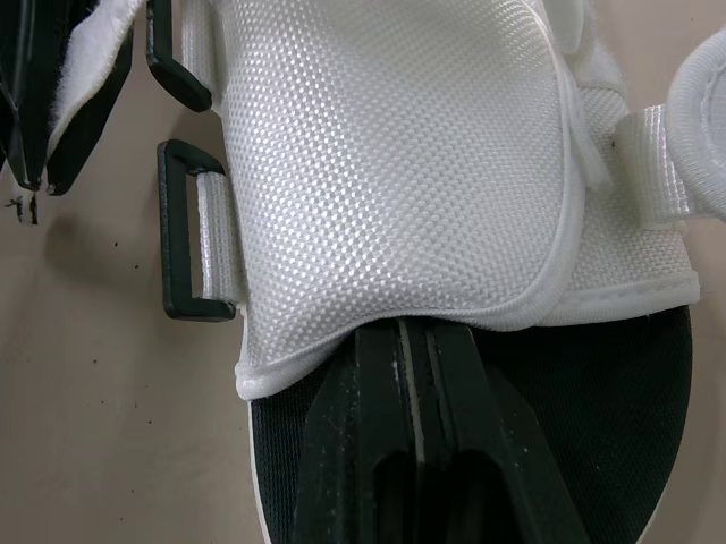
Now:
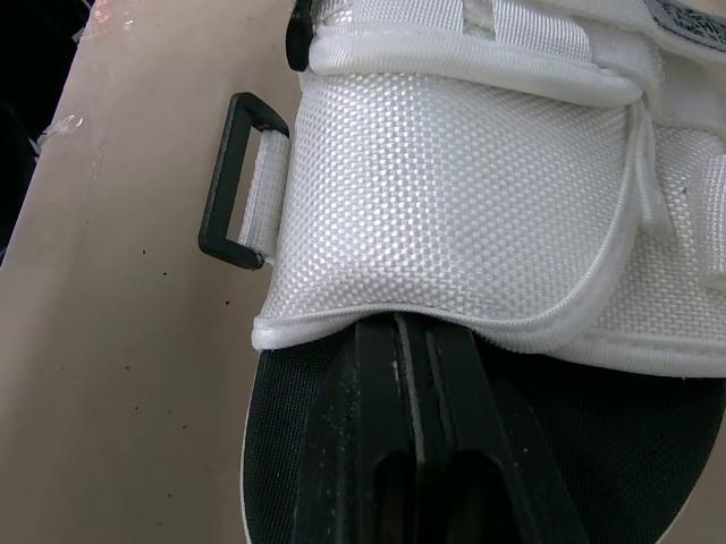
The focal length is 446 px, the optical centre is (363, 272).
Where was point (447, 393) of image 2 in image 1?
on the gripper
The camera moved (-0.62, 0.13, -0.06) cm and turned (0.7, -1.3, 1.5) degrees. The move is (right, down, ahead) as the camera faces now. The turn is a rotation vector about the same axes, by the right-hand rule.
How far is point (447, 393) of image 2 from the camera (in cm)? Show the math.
Match in image 1: it moves with the camera, so can't triangulate
Depth by eye: about 6.0 cm
